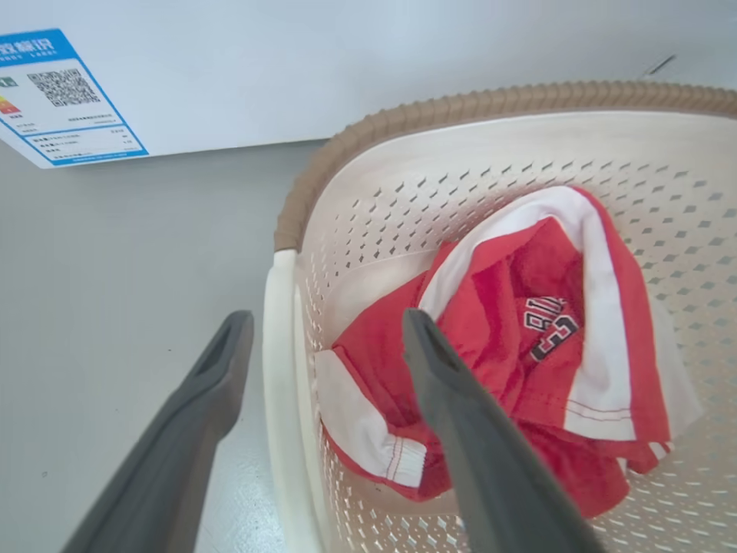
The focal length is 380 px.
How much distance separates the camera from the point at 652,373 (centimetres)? 22.4 centimetres
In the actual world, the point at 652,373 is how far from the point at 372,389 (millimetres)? 160 millimetres
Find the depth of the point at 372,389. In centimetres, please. 23.2 centimetres
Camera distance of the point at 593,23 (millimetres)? 202 millimetres
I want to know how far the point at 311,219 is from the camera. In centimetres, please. 14.9 centimetres
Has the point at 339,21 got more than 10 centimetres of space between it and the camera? yes
